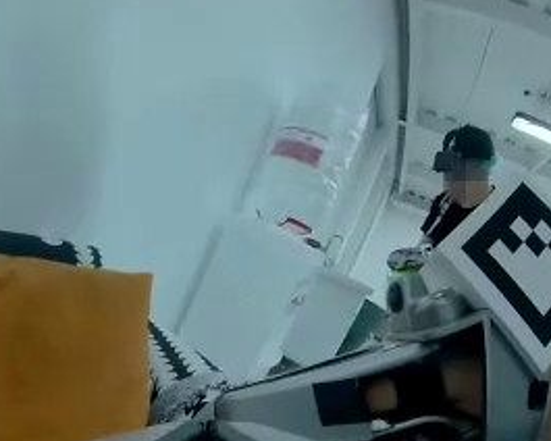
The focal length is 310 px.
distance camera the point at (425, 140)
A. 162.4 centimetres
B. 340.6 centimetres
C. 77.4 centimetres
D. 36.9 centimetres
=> B
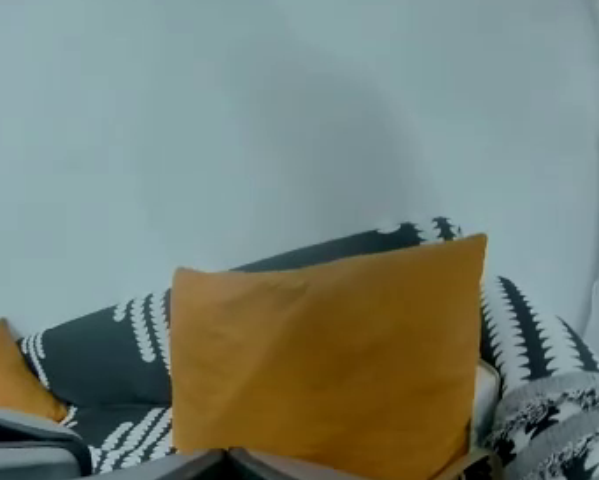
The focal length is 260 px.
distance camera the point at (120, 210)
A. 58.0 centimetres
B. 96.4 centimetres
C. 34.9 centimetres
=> A
